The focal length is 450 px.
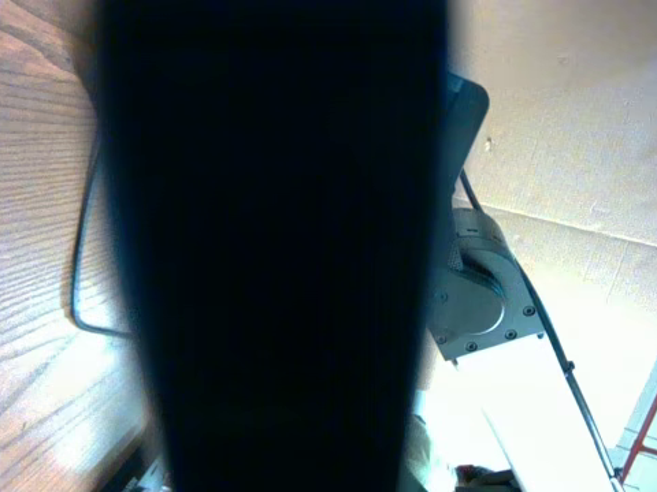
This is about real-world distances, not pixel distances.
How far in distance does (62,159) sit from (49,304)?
0.098 metres

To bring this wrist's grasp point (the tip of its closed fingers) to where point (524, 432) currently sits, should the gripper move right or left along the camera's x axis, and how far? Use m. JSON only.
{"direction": "right", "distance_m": 0.116}

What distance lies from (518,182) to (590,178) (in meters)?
0.125

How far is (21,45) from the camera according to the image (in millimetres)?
221

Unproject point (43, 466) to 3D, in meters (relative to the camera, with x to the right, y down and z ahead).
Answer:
(-0.218, 0.168, 0.331)

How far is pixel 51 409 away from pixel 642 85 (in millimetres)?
952

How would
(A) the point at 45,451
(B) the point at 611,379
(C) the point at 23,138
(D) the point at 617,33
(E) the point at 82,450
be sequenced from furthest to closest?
(B) the point at 611,379 > (D) the point at 617,33 > (E) the point at 82,450 > (A) the point at 45,451 > (C) the point at 23,138

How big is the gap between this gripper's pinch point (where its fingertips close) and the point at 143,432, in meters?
0.501

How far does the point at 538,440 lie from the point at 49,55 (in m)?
0.353

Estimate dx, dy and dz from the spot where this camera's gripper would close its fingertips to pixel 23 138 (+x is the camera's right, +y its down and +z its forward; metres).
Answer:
(-0.163, -0.093, 0.142)

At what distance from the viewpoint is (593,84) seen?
2.558 feet

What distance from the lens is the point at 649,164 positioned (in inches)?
31.16

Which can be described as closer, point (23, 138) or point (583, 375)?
point (23, 138)

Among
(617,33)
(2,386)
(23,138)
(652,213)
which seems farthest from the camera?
(652,213)

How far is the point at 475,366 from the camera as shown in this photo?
9.55 inches

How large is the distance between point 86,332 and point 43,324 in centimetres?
5.8

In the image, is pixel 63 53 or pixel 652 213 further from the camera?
pixel 652 213

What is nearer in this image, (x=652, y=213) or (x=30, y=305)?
(x=30, y=305)

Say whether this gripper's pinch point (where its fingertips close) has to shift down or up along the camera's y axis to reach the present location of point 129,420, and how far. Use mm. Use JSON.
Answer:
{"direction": "down", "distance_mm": 151}

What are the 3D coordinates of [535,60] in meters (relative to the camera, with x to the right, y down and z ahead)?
(0.365, -0.327, 0.786)

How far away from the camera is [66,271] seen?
11.90 inches

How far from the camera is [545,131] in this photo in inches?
31.97

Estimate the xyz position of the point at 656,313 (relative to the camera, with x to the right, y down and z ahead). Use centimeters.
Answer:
(61.6, 12.8, 84.0)

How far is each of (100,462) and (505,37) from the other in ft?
2.839

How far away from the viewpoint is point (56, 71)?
0.248m

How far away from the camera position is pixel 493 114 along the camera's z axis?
0.821 metres

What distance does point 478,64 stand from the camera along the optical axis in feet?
2.635
